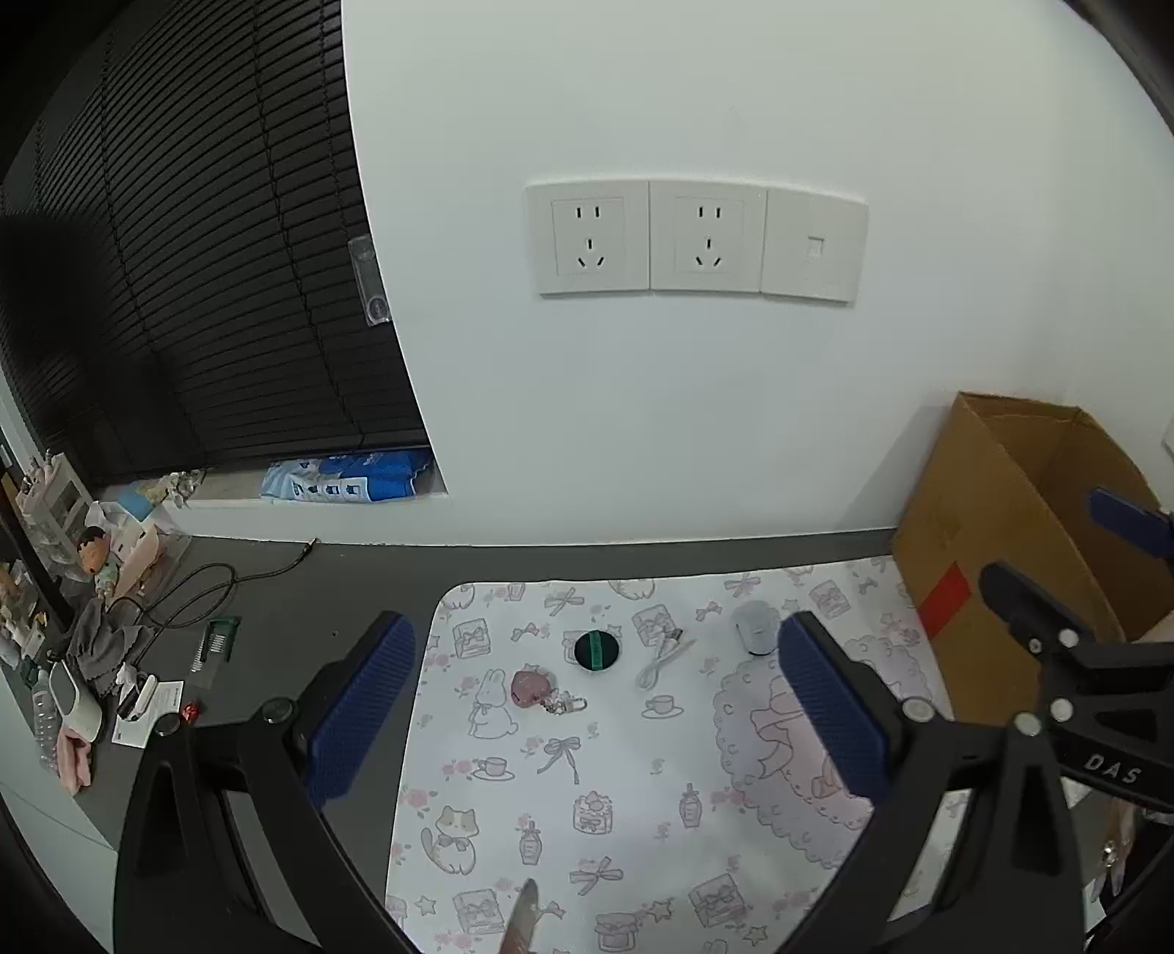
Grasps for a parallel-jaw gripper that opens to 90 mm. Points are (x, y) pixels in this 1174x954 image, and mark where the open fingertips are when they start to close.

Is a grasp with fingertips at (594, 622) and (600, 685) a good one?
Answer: Yes

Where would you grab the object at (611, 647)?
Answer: [[562, 657], [629, 647]]

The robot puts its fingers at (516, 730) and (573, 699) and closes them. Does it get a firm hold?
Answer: No

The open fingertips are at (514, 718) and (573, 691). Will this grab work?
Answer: No

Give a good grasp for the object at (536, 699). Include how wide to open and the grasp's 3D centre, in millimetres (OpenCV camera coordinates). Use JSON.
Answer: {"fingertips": [[504, 707], [561, 680]], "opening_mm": 59, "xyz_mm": [-59, 189, 377]}

